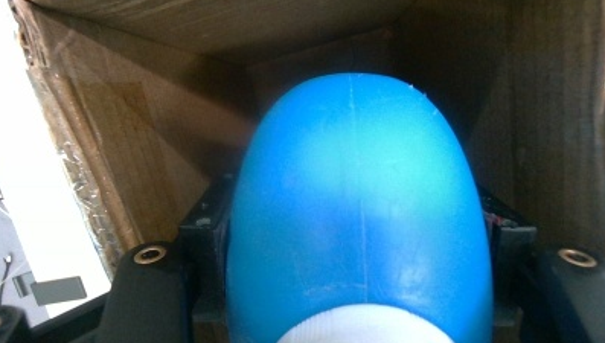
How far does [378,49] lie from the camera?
0.664 feet

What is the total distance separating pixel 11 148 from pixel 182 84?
0.773 ft

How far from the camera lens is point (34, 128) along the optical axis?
255mm

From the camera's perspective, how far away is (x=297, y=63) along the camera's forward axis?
20.7cm

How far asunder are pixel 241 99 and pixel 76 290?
0.24 meters

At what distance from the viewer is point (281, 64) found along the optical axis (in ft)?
0.68

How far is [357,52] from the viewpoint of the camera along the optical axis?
0.20 m

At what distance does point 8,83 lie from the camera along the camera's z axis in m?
0.25

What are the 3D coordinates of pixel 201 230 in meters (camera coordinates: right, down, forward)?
(-0.020, 0.012, 0.066)

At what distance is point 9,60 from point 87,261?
0.17 metres

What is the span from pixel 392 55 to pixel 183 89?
133 millimetres

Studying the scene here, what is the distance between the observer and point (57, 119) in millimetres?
64

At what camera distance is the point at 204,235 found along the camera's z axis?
0.07 meters

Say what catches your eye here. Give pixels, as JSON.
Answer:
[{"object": "rounded bottle", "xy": [358, 215]}]

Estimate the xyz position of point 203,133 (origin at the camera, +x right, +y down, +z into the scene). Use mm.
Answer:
(-38, -15, 129)
